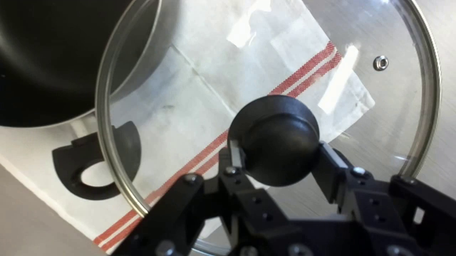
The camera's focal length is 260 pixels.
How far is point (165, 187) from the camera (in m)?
0.347
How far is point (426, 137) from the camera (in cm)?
19.6
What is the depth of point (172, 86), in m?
0.310
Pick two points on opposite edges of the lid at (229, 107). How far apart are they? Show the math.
Actual span ~ 24.3 cm
Opposite edges: (96, 107), (438, 107)
Span in the image = 438 - 96 = 342 px
